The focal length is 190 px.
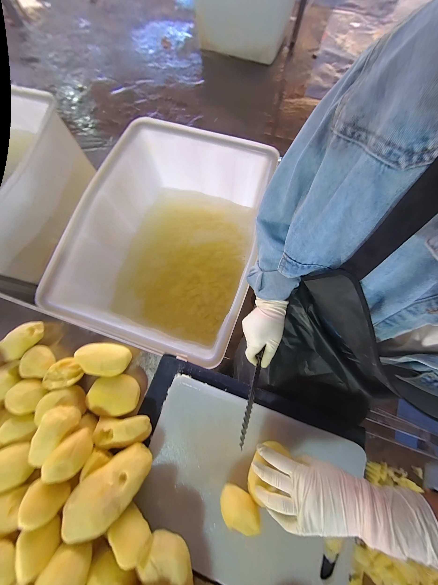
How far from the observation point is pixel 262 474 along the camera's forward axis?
0.971 ft

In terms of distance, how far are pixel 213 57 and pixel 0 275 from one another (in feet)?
8.080

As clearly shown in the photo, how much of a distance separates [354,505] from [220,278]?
2.777 feet

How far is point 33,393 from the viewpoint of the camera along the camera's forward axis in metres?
0.355

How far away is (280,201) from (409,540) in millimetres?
446

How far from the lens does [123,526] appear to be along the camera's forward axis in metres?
0.288

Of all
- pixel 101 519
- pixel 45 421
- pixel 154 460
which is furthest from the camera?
pixel 154 460

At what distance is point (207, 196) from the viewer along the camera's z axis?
1046 millimetres

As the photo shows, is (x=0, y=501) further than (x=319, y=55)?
No

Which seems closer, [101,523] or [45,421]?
[101,523]

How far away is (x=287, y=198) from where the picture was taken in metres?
0.233

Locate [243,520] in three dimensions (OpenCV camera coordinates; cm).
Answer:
(4.0, 37.4, 30.8)

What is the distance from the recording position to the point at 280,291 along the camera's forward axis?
34.7cm

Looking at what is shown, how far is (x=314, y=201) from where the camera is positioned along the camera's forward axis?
17.7 centimetres

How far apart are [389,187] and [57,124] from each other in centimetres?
137.3

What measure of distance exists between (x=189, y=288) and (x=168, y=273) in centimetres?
14.1

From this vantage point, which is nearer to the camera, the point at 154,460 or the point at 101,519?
the point at 101,519

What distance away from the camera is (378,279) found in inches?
7.08

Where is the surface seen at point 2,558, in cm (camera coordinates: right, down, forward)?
(-30.6, 37.5, 26.5)

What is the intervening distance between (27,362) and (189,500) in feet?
1.429

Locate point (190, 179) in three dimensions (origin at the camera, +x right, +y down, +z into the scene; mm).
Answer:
(-152, -591, 981)

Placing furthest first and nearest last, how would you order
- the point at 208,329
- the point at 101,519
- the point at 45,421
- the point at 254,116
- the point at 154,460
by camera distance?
the point at 254,116, the point at 208,329, the point at 154,460, the point at 45,421, the point at 101,519

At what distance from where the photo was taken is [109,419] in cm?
35.7
